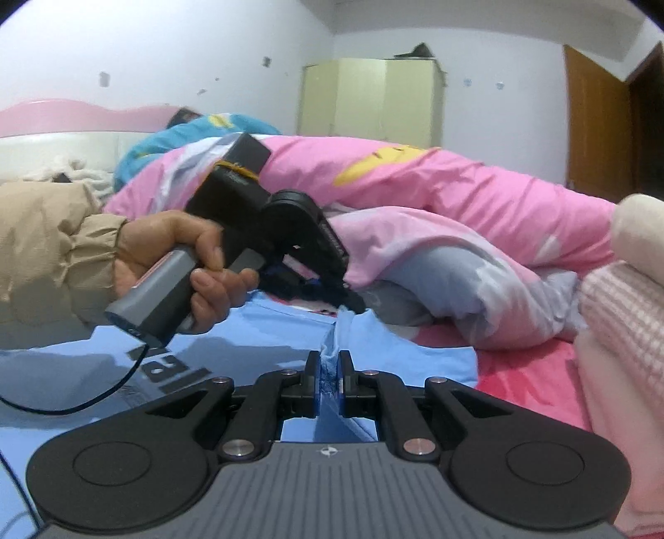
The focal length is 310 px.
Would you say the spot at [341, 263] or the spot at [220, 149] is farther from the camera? the spot at [220, 149]
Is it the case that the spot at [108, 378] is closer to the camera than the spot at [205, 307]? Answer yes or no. no
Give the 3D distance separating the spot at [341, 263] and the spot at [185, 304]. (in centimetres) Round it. about 12 cm
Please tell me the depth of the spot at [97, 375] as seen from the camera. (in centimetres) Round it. about 23 cm
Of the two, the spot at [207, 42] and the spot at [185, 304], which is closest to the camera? the spot at [185, 304]
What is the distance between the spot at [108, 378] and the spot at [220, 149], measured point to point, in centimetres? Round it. about 42 cm
